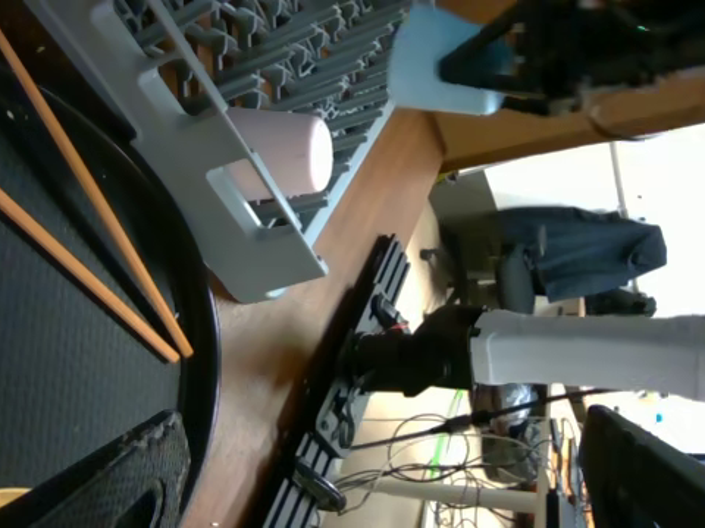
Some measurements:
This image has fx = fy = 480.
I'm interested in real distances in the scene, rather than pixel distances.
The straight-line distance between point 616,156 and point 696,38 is 251.1 centimetres.
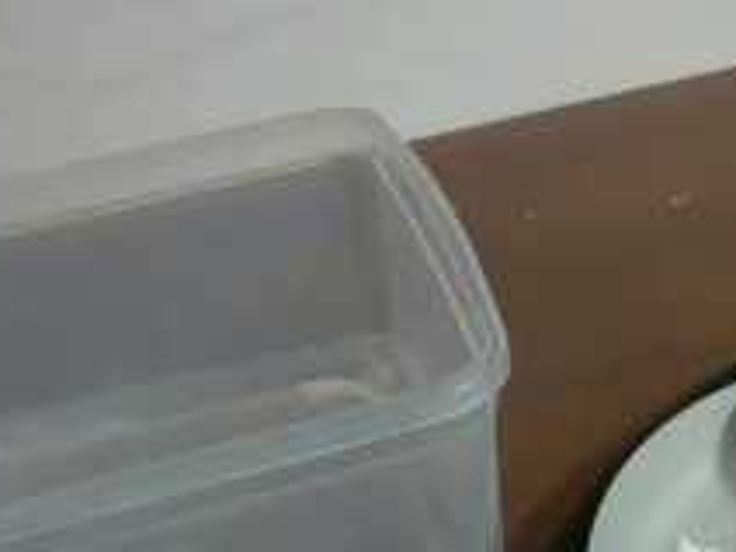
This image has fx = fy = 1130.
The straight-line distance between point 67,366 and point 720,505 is 23.6 centimetres.
